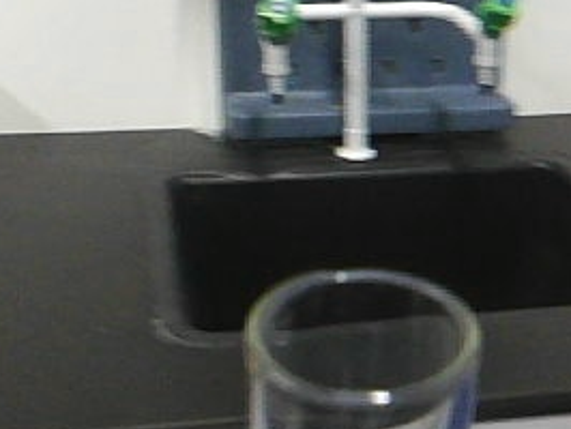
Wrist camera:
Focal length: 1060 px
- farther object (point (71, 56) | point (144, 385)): point (71, 56)
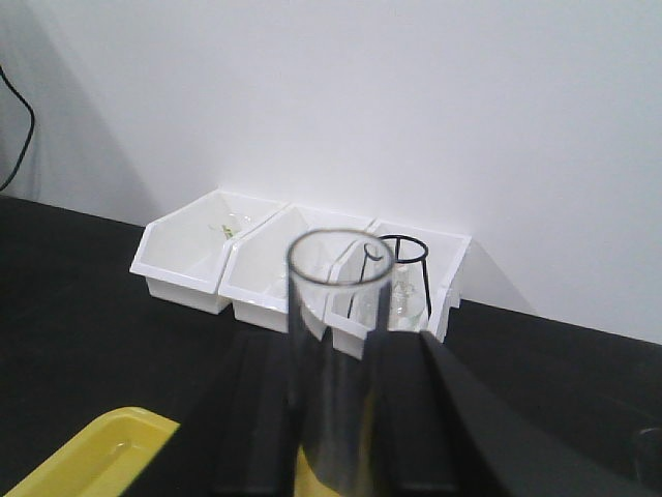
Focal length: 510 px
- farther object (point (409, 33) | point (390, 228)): point (390, 228)
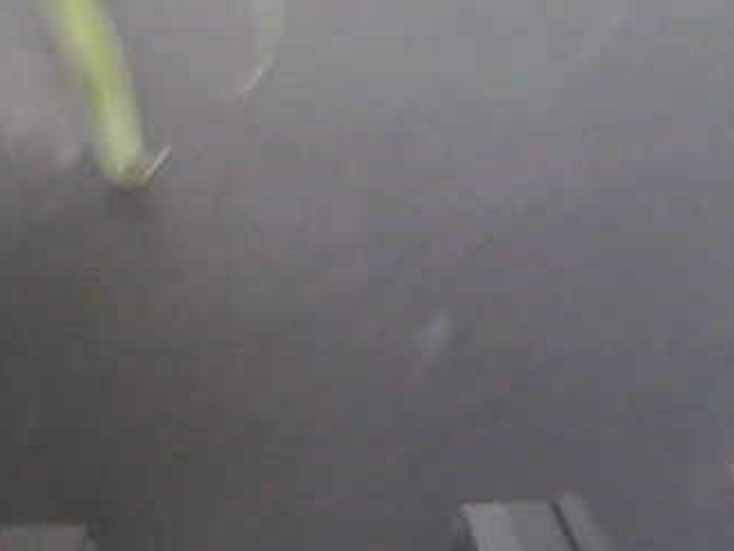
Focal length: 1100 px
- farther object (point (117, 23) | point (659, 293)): point (117, 23)
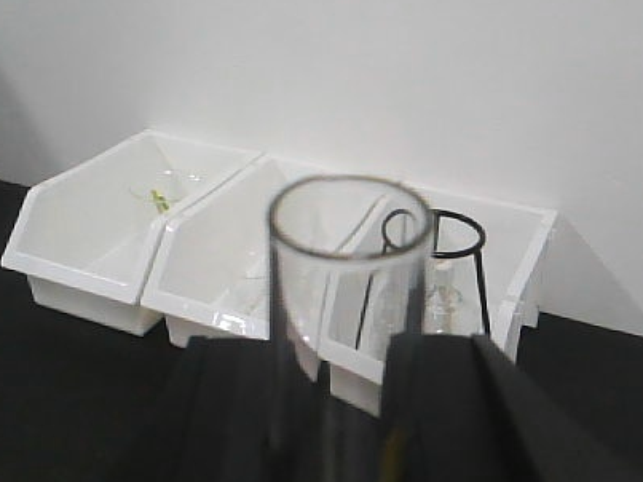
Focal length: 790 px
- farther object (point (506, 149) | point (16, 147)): point (16, 147)
